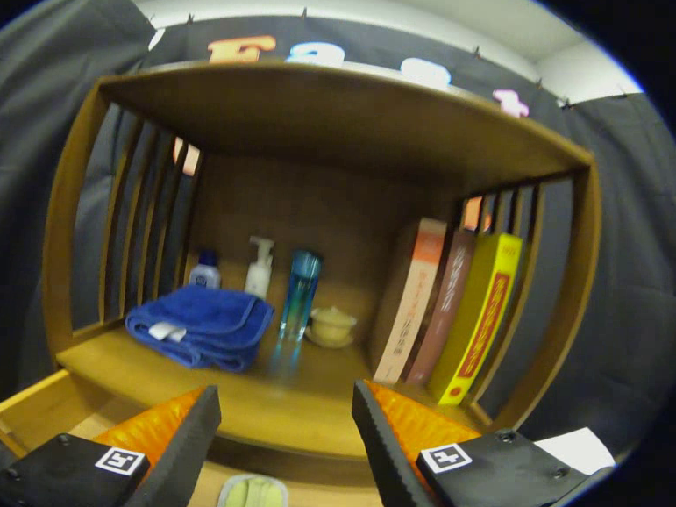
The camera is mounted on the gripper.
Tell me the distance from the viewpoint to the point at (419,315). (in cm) About 39.6 cm.
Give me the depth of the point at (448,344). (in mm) About 388 mm.
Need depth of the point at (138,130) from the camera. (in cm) About 29.8 cm.
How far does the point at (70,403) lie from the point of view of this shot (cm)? About 18.9 cm.
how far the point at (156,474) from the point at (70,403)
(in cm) About 34.3 cm.
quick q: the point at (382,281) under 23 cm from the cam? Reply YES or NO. NO.
